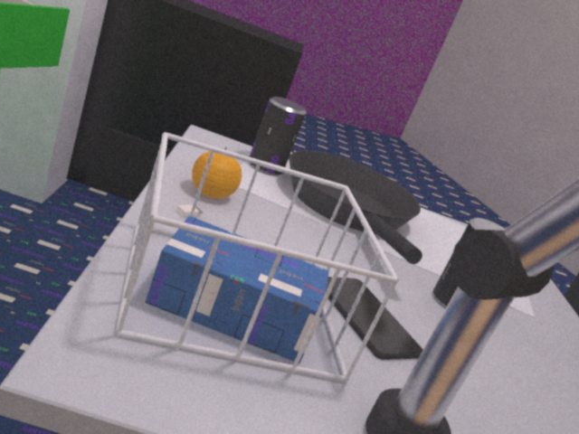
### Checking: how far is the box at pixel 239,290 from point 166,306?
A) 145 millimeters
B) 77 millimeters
B

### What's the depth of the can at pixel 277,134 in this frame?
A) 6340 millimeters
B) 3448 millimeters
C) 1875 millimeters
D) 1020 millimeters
D

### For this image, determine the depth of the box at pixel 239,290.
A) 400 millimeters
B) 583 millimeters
B

